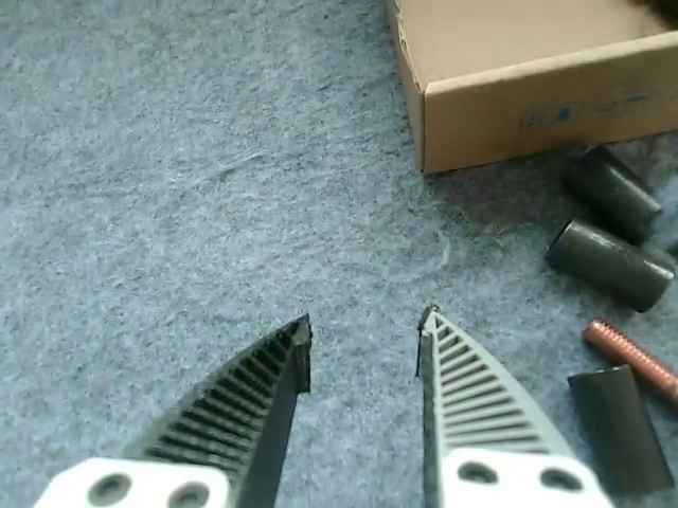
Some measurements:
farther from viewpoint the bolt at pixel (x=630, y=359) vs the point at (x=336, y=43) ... the point at (x=336, y=43)
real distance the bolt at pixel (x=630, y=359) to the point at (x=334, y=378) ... 0.094 m
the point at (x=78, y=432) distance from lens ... 0.182 m
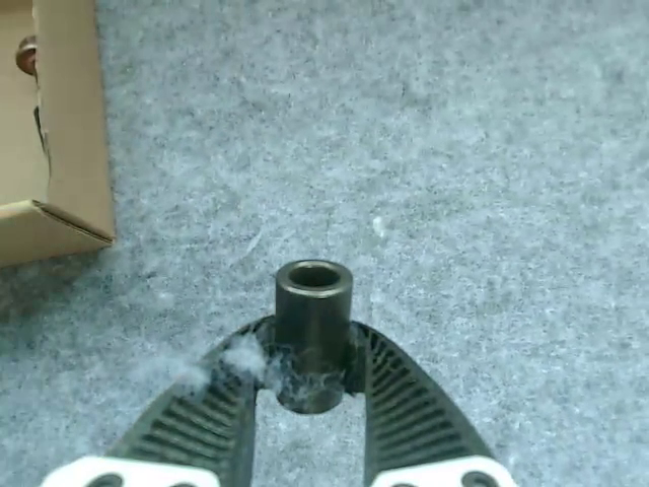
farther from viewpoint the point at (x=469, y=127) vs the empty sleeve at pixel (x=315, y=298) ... the point at (x=469, y=127)
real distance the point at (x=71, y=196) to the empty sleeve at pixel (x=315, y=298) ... 0.118 m
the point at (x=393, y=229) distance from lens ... 0.197 m
